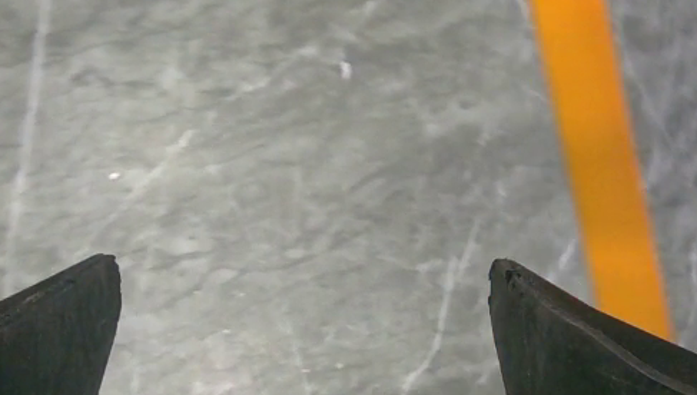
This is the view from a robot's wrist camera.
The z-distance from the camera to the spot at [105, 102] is 12.2 inches.
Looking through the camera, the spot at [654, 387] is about 2.9 inches away.
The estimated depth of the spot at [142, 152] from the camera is 12.3 inches.
